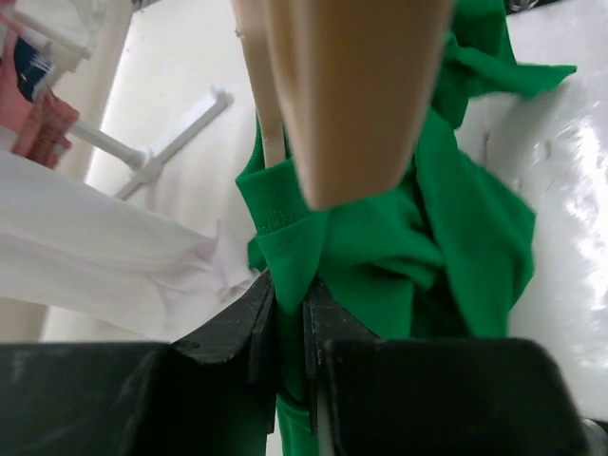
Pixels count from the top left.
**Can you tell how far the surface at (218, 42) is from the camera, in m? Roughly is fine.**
0.65 m from the camera.

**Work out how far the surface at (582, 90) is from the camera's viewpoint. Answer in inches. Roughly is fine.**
I'd say 14 in.

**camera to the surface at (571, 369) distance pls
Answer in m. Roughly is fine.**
It's roughly 0.30 m from the lens.

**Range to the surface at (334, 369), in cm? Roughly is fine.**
Roughly 3 cm.

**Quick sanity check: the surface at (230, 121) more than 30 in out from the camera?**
No.

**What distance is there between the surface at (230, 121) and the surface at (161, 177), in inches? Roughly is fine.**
It's about 6 in.

